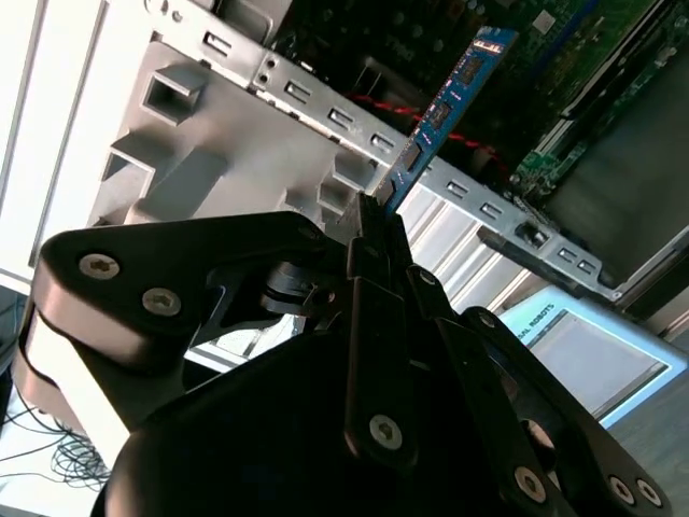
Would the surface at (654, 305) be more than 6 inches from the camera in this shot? Yes.
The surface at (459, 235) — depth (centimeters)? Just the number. 41.5
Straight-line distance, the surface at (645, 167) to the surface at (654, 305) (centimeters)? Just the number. 11.3
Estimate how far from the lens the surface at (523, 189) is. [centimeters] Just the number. 37.6
